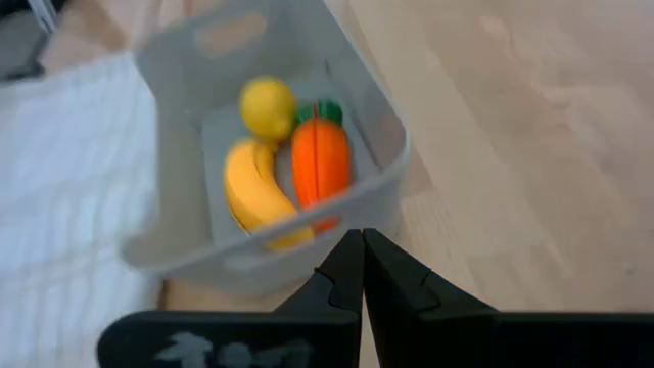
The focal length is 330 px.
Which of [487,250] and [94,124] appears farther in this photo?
[94,124]

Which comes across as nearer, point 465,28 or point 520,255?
point 520,255

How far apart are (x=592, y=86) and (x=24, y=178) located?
17.02 inches

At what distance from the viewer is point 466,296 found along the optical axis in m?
0.062

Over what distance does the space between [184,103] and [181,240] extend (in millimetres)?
127

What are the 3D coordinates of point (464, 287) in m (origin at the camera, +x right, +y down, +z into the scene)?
(0.069, 0.052, 0.167)

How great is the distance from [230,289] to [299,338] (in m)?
0.151

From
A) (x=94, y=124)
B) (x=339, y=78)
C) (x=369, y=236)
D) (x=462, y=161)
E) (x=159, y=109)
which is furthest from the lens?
(x=94, y=124)

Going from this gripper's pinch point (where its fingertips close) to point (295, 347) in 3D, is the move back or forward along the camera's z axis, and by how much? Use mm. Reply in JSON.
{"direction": "back", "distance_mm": 74}

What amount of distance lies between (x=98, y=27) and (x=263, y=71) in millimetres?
323

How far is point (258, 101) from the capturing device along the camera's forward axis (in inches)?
8.65

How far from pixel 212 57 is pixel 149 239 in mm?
157

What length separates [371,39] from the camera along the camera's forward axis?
0.292 m

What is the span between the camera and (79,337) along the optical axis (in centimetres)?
17.8

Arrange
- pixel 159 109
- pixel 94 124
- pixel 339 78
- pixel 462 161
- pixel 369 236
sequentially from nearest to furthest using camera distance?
pixel 369 236 < pixel 462 161 < pixel 159 109 < pixel 339 78 < pixel 94 124

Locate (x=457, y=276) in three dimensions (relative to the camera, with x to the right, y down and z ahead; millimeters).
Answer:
(67, 48, 170)

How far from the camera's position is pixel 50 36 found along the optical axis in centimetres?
46.1

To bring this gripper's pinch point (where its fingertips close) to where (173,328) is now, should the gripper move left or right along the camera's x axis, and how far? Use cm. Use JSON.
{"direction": "left", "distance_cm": 2.7}

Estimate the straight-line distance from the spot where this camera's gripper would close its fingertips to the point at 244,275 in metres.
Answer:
0.079

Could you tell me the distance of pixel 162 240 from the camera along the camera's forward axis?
0.171m

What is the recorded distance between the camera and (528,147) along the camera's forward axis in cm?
20.1

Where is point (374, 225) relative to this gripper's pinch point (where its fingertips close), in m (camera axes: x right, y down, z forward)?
(0.013, 0.002, 0.059)

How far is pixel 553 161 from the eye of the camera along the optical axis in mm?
193

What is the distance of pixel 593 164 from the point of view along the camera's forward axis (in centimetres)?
18.6

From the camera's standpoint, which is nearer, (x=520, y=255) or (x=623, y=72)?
(x=520, y=255)

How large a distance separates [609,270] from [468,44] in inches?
7.35

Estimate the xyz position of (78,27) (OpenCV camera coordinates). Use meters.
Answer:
(-0.350, -0.220, 0.457)
